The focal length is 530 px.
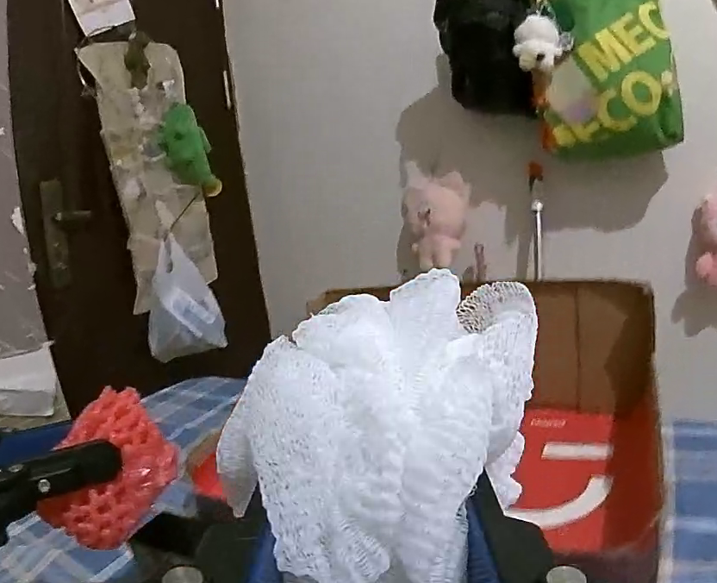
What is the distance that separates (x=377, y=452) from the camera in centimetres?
9.5

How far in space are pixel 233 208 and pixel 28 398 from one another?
0.921 meters

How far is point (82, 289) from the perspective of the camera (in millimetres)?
1194

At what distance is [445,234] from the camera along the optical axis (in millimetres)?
1340

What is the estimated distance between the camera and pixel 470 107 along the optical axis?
123.4cm

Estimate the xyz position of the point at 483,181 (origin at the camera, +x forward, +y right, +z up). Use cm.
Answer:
(135.5, 32.4, 29.2)

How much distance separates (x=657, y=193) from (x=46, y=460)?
1314 millimetres

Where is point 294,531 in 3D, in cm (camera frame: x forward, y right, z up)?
(9.3, -1.2, -4.5)

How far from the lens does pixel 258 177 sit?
67.76 inches

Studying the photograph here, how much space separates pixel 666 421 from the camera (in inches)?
17.87

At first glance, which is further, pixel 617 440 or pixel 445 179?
pixel 445 179

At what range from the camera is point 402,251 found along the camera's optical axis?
1.525 metres

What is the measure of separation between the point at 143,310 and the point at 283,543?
1370 mm

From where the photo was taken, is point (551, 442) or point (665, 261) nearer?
point (551, 442)

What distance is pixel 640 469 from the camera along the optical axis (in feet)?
1.164

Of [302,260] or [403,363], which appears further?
[302,260]

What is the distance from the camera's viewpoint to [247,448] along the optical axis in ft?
0.363

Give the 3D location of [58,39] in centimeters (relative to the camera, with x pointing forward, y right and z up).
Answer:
(108.8, -75.9, 65.9)

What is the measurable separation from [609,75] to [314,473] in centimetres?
111.1

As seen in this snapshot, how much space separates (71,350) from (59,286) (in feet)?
0.517

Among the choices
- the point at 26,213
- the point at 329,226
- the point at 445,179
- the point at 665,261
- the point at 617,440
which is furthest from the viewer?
the point at 329,226

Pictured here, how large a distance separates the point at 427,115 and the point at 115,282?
93.5 centimetres

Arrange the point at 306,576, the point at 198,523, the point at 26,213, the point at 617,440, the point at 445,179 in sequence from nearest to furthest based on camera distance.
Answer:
1. the point at 306,576
2. the point at 198,523
3. the point at 617,440
4. the point at 26,213
5. the point at 445,179
